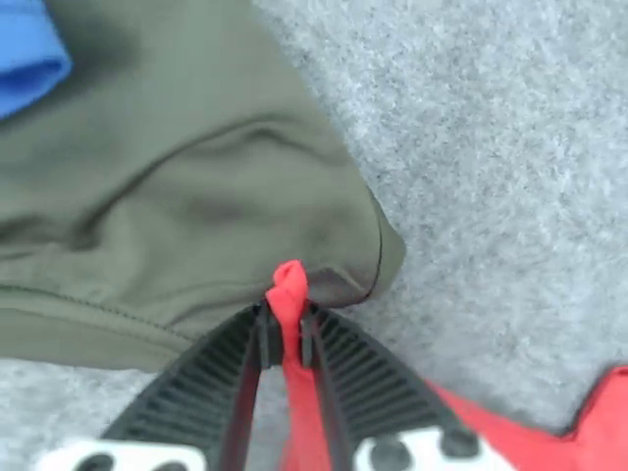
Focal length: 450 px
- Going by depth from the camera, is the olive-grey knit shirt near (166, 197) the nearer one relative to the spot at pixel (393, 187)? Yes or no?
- Yes.
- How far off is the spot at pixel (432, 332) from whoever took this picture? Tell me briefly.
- Approximately 20.4 cm.
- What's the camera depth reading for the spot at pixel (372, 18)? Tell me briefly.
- Estimated at 17.3 cm.
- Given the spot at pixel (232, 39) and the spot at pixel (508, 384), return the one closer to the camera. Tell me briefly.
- The spot at pixel (232, 39), by the look of it.
